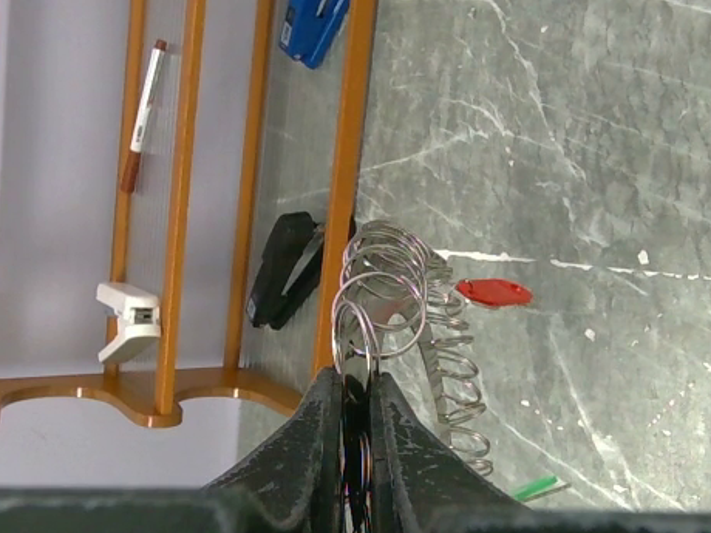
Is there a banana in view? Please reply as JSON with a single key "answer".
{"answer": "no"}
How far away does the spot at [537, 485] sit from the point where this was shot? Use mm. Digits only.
411
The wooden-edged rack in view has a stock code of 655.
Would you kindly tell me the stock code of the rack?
It is 655.
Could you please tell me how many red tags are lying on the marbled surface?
There is one red tag on the marbled surface.
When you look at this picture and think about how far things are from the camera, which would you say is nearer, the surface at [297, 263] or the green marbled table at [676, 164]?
green marbled table at [676, 164]
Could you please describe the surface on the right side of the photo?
It is a grey-green, marble-patterned surface with white veins.
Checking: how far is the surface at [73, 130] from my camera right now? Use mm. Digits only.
586
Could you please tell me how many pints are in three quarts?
There are six pints in three quarts.
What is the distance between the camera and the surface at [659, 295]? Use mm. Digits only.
358
